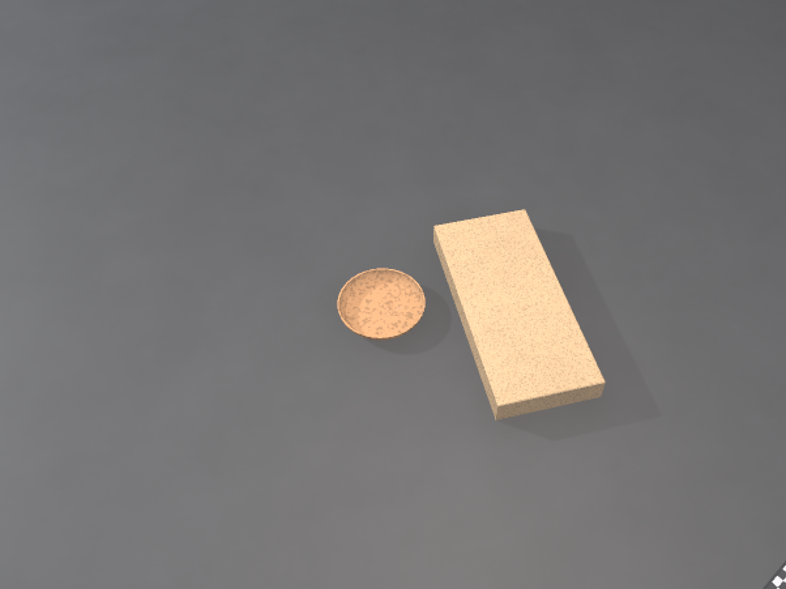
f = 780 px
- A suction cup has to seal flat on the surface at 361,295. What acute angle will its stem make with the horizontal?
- 89°.
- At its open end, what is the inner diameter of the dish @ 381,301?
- 7.3 centimeters.
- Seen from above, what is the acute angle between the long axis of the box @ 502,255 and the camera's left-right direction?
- 77°.
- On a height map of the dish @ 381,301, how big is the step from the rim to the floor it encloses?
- 0.9 centimeters.
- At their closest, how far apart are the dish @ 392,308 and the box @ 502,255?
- 2.6 centimeters.
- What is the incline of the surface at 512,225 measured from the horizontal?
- 0°.
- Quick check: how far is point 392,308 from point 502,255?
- 10.8 centimeters.
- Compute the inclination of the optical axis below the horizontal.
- 52°.
